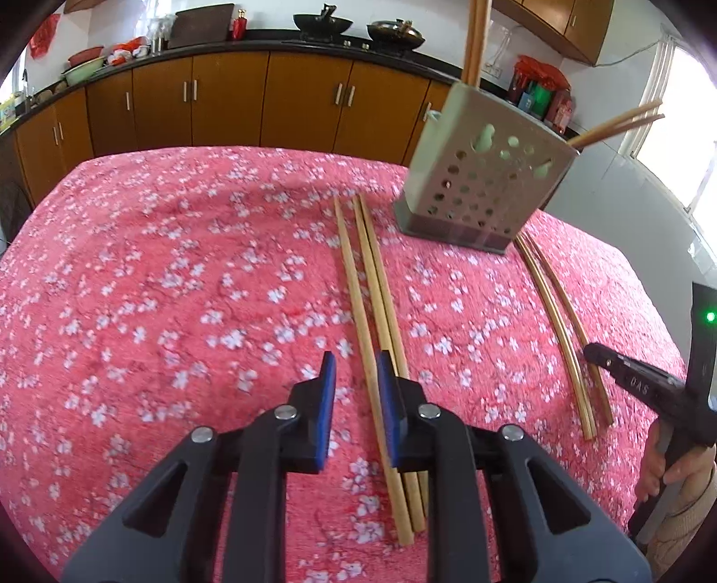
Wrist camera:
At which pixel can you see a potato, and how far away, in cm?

no potato in view

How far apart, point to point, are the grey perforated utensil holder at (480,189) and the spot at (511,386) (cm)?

16.2

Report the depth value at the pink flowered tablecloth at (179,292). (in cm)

15.3

